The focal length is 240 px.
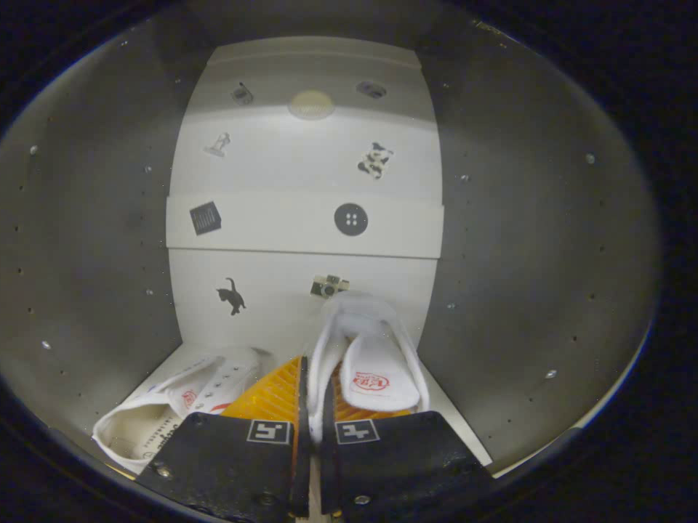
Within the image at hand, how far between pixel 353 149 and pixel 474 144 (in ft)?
0.47

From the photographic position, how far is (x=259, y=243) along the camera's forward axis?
10.38 inches

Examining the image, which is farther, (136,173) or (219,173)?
(219,173)

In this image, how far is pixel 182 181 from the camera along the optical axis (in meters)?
0.23

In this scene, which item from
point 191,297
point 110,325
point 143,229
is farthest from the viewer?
point 191,297

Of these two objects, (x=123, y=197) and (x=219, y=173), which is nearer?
(x=123, y=197)

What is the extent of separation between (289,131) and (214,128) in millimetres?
101

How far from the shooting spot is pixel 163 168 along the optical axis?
20.6cm

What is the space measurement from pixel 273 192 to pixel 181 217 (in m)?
0.12

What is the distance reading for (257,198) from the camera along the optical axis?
254 mm

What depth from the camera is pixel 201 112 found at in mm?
214

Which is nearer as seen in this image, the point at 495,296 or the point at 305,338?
the point at 495,296

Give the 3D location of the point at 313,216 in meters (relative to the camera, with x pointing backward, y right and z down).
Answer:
(-0.269, -0.039, -0.060)

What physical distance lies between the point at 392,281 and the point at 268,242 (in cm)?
16.1

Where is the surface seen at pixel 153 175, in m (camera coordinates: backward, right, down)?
(-0.189, -0.219, -0.121)

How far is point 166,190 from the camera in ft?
0.73

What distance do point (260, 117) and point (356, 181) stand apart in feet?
0.52

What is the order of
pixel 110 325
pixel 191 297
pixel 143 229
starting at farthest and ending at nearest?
pixel 191 297, pixel 143 229, pixel 110 325

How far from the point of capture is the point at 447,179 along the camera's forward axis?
27.1cm

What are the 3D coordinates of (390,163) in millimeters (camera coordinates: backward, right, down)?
(-271, 55, -138)

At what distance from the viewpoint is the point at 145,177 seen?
174 millimetres

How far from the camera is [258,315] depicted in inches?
11.02

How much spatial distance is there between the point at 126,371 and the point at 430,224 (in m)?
0.41
